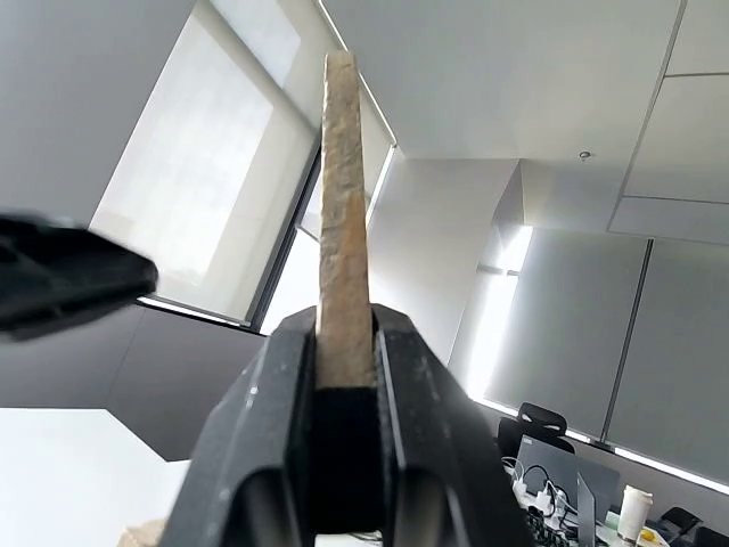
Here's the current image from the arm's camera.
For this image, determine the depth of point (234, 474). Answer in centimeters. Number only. 5
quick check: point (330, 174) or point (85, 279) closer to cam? point (330, 174)
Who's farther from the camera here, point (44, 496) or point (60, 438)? point (60, 438)
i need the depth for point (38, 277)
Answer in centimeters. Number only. 12
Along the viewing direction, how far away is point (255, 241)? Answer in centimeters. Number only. 203
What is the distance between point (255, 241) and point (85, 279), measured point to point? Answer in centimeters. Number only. 199
